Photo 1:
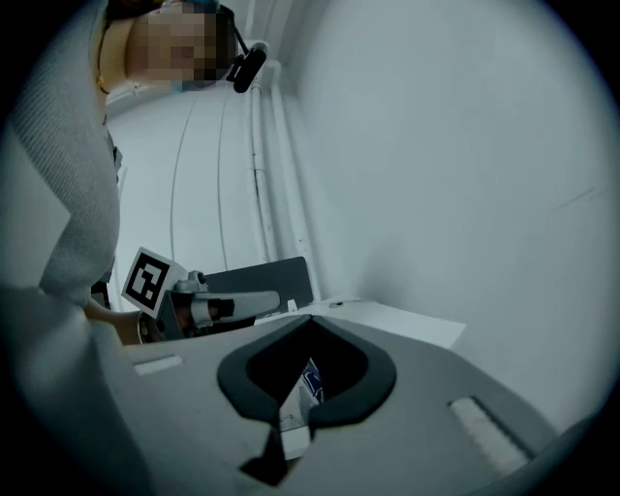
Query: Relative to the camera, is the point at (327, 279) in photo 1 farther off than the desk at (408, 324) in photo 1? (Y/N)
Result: Y
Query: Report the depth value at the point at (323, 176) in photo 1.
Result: The camera's distance to the point at (323, 176) in photo 1 comes out to 0.889 metres.
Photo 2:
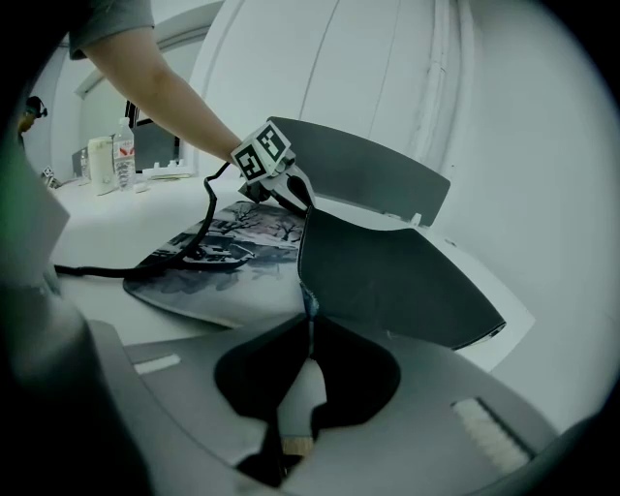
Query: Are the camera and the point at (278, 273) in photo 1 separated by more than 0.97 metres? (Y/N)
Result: N
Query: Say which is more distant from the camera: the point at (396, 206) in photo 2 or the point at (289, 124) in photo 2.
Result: Of the point at (396, 206) in photo 2 and the point at (289, 124) in photo 2, the one with the larger depth is the point at (396, 206) in photo 2.
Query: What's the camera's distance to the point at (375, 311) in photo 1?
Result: The range from the camera to the point at (375, 311) in photo 1 is 0.474 metres.
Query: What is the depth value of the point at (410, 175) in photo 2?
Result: The distance between the lens and the point at (410, 175) in photo 2 is 0.473 metres.
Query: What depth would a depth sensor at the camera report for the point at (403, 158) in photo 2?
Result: The camera depth at the point at (403, 158) in photo 2 is 0.444 metres.
